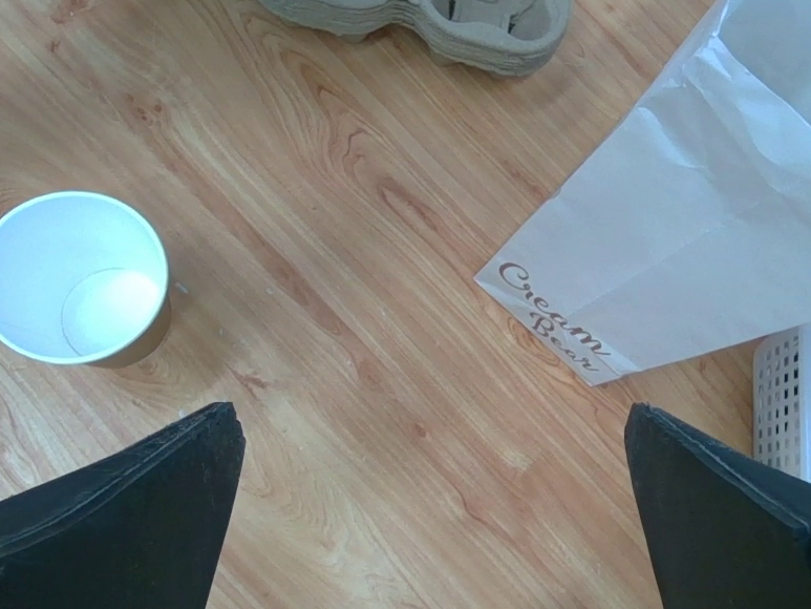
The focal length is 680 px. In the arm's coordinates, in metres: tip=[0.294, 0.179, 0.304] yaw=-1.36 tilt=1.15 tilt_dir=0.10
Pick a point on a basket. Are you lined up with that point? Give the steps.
Basket: at (783, 401)
Going straight down, the gripper lands at: (337, 484)
Gap right in the picture ~ 0.276 m
Gap up in the picture ~ 0.049 m
Picture right, in the arm's axes = (cos(yaw), sin(yaw)) = (cos(-1.36), sin(-1.36)) = (0.209, -0.978)
Picture up, in the arm's axes = (-sin(yaw), cos(yaw)) = (0.978, 0.209)
Move = gap right * picture right + gap up * picture up = 0.276 * (0.209, -0.978) + 0.049 * (0.978, 0.209) = (0.106, -0.260) m
New position = tip + move = (0.294, 0.179) + (0.106, -0.260) = (0.400, -0.081) m
Distance to move = sqrt(0.106**2 + (-0.260)**2) = 0.281 m
Lined up (within 0.02 m)? 0.281 >= 0.02, so no
